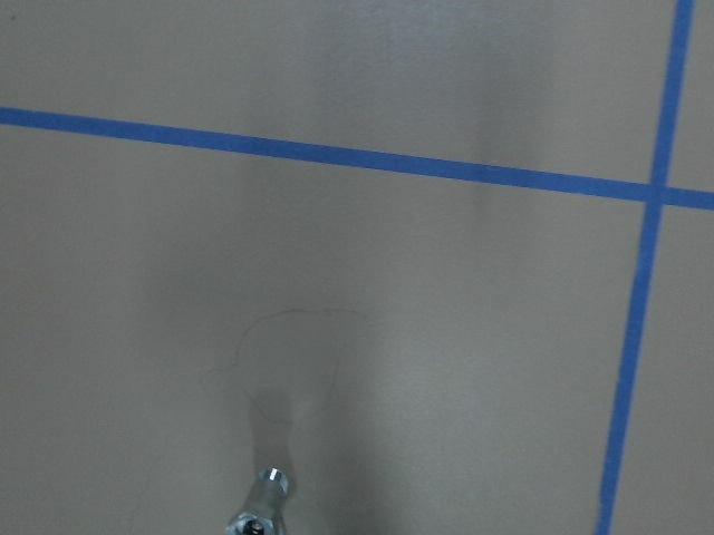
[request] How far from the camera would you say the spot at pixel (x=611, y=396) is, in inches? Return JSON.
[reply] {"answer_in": 12.1}
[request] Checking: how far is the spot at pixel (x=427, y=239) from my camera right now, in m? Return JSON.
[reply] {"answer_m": 0.304}
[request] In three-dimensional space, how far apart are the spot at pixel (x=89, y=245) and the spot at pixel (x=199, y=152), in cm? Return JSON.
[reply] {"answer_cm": 8.8}
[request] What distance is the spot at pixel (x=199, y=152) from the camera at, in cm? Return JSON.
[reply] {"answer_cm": 30.3}
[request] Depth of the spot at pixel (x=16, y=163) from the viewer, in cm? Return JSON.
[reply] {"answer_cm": 30.7}
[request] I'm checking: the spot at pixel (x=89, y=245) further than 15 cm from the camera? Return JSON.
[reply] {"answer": true}
